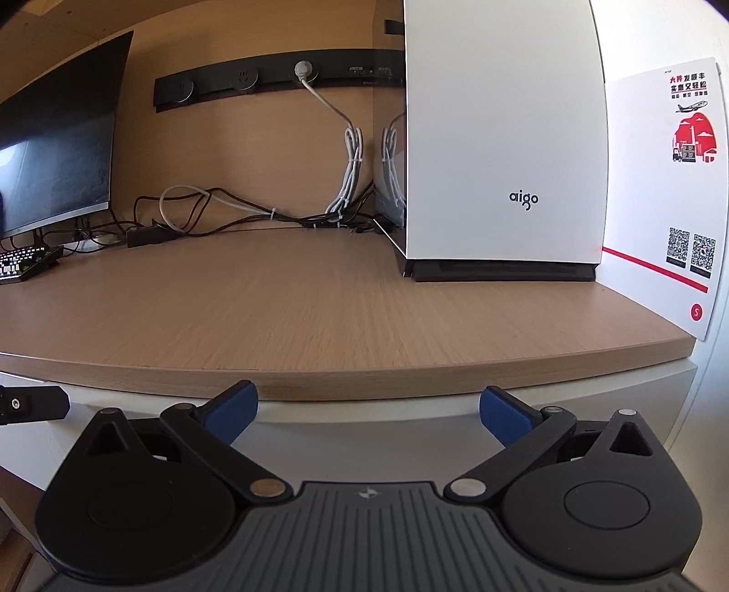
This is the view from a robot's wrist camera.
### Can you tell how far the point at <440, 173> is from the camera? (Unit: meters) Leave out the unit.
0.258

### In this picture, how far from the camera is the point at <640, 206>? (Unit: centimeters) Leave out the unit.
22.1

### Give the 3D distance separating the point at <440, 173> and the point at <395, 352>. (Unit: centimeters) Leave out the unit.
16.5

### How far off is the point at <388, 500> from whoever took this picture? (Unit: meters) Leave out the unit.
0.054

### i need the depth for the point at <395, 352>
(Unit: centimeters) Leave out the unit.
17.0

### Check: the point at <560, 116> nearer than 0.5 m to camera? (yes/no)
yes

